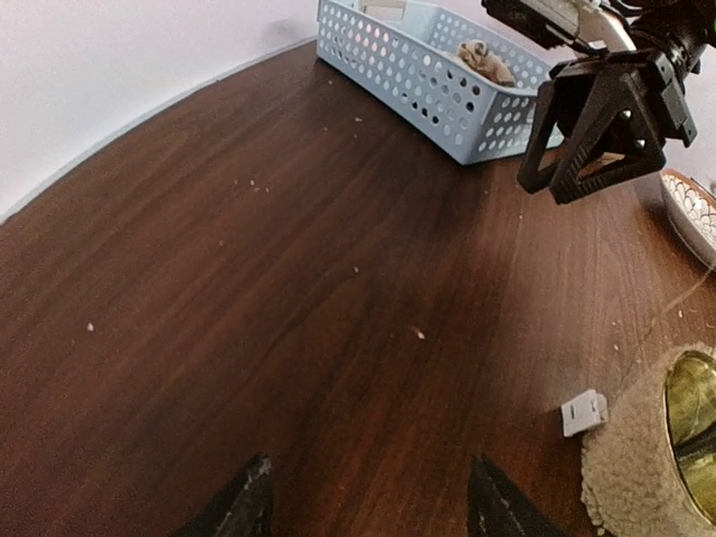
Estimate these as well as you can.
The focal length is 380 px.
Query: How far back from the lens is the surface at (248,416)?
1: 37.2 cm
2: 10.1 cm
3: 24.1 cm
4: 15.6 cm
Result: 4: 15.6 cm
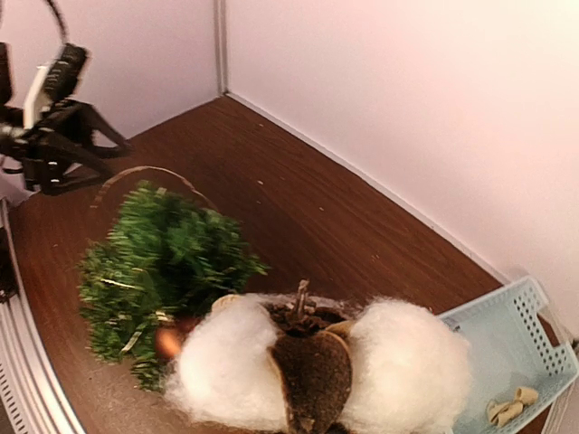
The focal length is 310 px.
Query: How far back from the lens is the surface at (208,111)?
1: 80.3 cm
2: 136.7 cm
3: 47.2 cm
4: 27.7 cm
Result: 1: 80.3 cm
